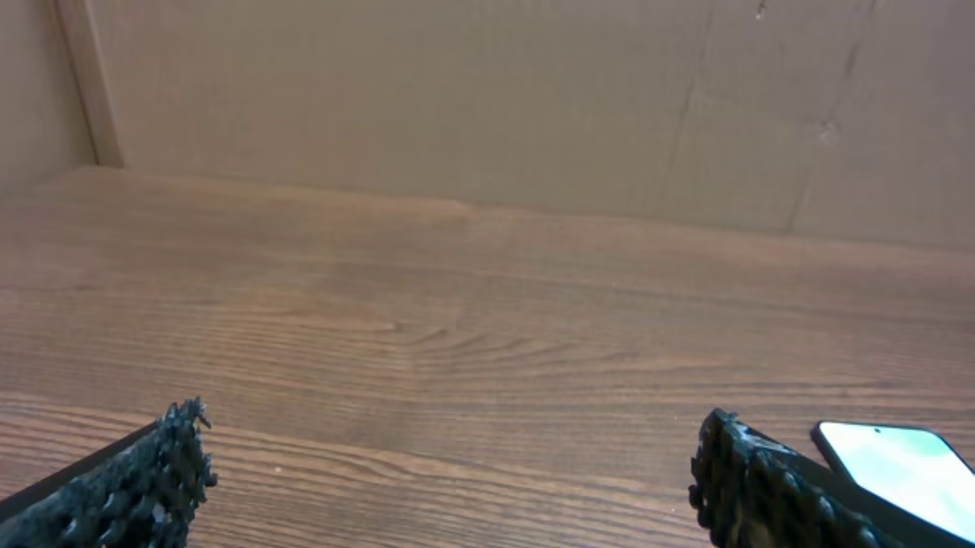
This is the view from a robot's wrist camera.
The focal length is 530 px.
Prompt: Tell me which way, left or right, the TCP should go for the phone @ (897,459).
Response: It's right for the phone @ (897,459).

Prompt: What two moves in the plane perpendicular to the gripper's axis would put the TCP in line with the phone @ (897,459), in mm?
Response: Shift 256mm right and 167mm down.

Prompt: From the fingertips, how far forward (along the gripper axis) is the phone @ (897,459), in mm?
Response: Looks like 150mm.

